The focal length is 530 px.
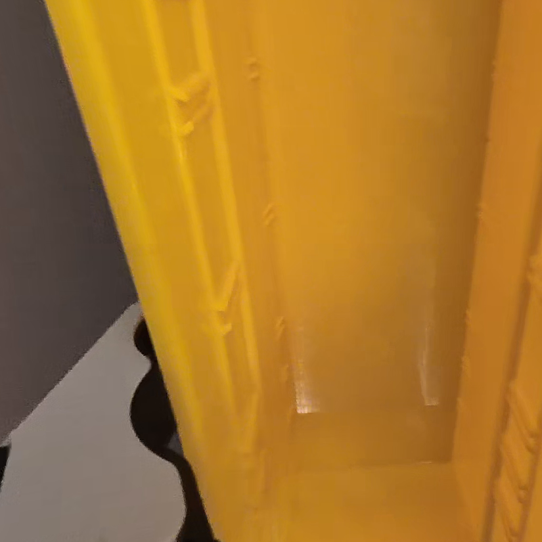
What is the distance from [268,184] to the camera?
0.189m

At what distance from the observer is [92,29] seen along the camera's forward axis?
9.0 cm

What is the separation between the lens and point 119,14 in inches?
3.78

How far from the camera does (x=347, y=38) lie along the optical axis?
0.561ft

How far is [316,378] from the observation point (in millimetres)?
223

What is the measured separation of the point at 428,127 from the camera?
0.580 ft
